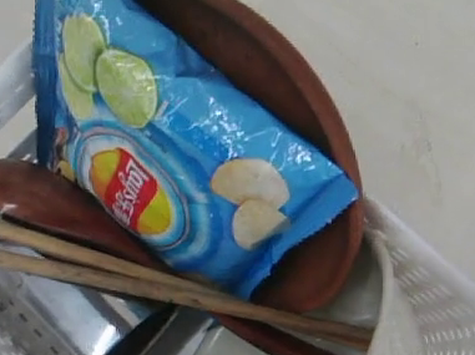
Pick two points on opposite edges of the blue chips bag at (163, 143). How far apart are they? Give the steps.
Physical span ≈ 12.9 cm
Endpoints: (34, 39), (291, 246)
Span in pixels = √((291 - 34)² + (246 - 39)²) = 330 px
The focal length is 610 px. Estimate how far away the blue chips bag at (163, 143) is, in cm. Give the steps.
Distance from the camera = focal length · physical span / span in pixels = 610 · 12.9 / 330 = 23.8 cm
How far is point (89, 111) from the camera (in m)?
0.233
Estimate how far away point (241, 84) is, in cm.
21.4
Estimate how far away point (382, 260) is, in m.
0.217
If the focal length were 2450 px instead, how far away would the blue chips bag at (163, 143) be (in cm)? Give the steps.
Distance from the camera = focal length · physical span / span in pixels = 2450 · 12.9 / 330 = 95.8 cm
